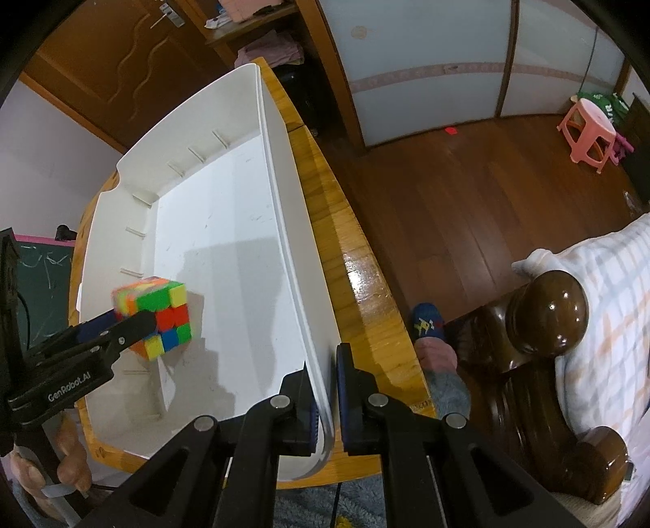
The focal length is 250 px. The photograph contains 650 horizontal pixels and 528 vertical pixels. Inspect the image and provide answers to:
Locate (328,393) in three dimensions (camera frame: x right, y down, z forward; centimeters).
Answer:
(0.0, 4.0, 8.8)

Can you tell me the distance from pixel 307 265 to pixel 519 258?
35.80 inches

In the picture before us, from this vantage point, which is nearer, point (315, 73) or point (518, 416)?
point (518, 416)

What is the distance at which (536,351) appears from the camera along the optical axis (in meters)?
0.25

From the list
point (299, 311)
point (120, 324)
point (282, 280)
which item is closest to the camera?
point (299, 311)

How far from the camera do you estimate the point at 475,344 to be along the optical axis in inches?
16.41

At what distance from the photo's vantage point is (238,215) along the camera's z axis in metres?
0.22

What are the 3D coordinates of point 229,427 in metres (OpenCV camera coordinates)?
(-0.033, 0.047, 0.069)

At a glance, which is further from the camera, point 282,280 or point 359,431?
point 282,280

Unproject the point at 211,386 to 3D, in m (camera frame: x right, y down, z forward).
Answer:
(-0.102, 0.087, 0.189)

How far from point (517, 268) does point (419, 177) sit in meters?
0.64

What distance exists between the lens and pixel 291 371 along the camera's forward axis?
0.17 metres

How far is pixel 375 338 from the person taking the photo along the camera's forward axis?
0.546ft

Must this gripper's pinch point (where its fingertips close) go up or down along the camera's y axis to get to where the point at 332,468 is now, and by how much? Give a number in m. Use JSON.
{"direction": "down", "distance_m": 0.098}

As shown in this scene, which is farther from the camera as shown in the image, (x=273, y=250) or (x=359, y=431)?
(x=273, y=250)

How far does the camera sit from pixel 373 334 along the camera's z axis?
0.549ft

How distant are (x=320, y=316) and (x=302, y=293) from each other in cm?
2.5

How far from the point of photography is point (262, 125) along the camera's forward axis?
12.2 centimetres

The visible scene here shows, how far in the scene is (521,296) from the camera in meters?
0.28

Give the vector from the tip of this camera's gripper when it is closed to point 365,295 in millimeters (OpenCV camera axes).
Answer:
(24, -30, 46)

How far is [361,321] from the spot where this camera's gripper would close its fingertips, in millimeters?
49

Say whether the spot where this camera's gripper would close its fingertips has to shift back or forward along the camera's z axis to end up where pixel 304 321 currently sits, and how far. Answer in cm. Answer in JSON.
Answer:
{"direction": "back", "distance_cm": 3.7}

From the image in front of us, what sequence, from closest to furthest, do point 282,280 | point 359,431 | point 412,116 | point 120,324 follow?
point 359,431, point 120,324, point 282,280, point 412,116

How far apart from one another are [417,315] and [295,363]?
0.64 meters

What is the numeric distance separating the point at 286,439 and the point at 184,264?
0.731 feet

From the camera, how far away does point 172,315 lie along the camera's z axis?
18.7 centimetres

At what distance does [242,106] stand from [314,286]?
215 mm
